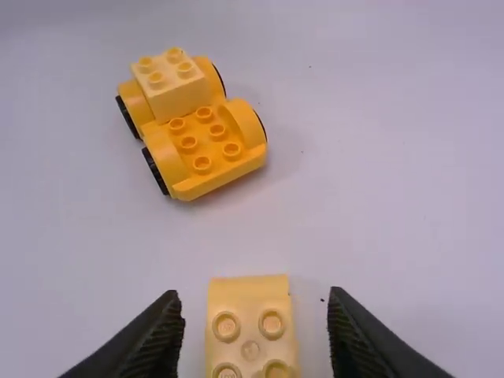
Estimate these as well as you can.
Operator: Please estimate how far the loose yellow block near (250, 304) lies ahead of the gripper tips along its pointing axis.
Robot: About 1 cm.
